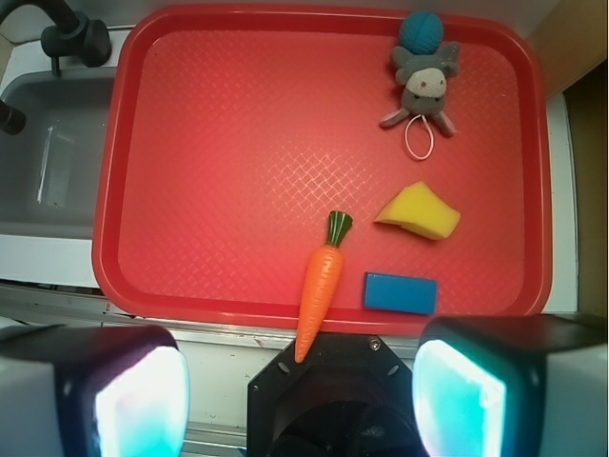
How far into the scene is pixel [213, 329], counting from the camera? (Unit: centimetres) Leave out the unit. 27.8
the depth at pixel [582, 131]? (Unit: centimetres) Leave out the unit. 26.8
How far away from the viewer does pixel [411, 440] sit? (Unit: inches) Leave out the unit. 6.8
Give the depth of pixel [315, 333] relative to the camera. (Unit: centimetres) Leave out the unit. 24.5
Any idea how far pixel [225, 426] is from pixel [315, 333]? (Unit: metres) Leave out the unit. 0.133
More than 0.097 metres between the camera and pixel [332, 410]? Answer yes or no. yes
